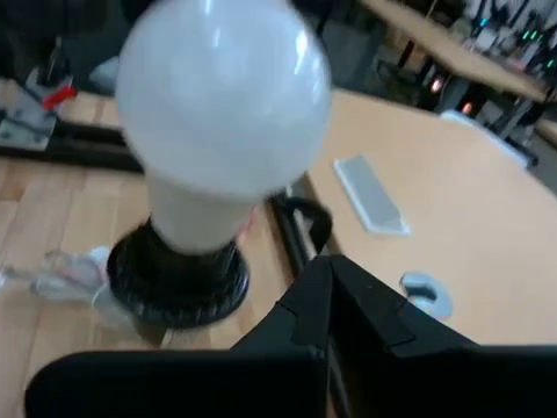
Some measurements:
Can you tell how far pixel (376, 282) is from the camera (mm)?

84 millimetres.

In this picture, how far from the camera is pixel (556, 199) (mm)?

964 millimetres.

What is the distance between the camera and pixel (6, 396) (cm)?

27.5 centimetres.

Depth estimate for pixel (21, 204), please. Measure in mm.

405 millimetres.

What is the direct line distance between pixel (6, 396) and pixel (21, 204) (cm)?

20.2 centimetres.

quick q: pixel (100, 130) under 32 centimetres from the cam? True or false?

False.

